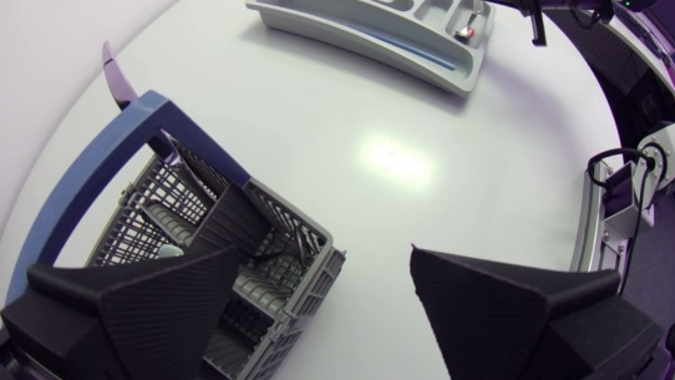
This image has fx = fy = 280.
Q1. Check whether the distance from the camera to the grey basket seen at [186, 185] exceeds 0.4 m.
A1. No

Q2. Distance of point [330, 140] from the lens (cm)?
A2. 31.9 cm

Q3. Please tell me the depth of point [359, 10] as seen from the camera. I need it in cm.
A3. 36.8 cm

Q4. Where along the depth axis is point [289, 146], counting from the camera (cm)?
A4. 31.7 cm

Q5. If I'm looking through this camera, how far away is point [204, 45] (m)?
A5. 0.401 m

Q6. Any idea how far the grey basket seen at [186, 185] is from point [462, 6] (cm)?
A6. 53.3 cm

